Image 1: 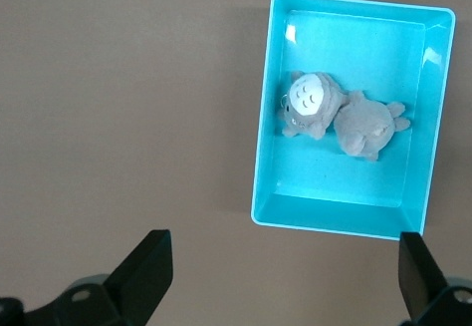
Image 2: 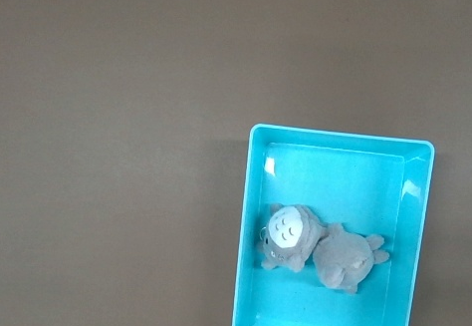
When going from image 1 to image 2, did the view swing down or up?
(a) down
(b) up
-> b
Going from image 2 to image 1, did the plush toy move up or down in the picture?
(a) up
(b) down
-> a
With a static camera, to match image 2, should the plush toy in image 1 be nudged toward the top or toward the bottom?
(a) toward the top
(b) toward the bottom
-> b
